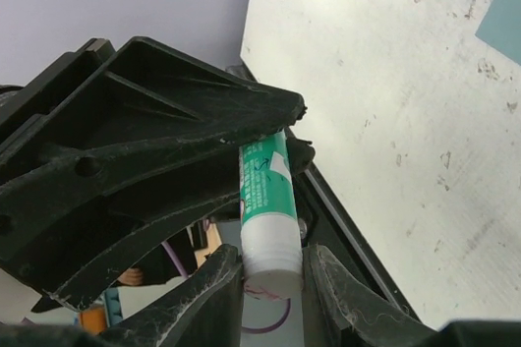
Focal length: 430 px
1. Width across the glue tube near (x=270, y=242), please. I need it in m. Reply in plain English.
The physical width of the glue tube near (x=270, y=242) comes out to 0.018 metres.
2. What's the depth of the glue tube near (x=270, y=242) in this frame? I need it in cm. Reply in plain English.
The glue tube near (x=270, y=242) is at a depth of 13.3 centimetres.
